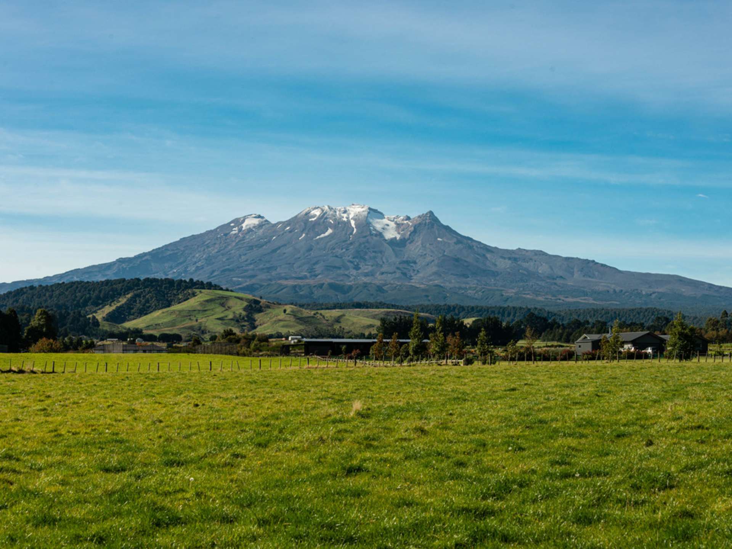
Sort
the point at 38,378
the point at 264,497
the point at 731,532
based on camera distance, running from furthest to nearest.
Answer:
the point at 38,378
the point at 264,497
the point at 731,532

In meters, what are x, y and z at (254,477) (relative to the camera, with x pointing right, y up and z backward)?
(-2.91, -5.31, -15.00)

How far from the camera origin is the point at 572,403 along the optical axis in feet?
82.4

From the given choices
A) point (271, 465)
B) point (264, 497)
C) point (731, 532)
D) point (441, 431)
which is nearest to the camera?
point (731, 532)

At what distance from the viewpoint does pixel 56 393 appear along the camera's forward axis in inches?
1293

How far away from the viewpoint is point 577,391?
2925 centimetres

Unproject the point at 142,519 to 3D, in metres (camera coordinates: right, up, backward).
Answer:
(-4.64, -5.08, -11.91)

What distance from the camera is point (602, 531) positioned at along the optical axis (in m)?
11.3

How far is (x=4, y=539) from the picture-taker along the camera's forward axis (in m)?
10.6

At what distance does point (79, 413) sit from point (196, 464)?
11.5m

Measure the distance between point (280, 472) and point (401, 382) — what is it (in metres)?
23.2

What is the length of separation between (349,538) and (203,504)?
373 centimetres

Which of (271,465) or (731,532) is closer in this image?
(731,532)

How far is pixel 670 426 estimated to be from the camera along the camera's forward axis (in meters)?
19.5

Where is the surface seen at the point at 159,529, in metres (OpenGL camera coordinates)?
(-4.13, -5.10, -11.48)

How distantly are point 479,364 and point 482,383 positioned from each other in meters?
40.5

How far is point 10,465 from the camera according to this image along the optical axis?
15.6 m

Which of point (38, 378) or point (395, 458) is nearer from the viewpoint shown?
point (395, 458)

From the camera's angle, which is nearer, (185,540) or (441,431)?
(185,540)

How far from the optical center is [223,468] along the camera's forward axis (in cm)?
1594

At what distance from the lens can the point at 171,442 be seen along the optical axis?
18953 mm

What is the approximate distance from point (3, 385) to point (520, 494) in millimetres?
36734

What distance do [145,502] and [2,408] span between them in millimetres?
17520
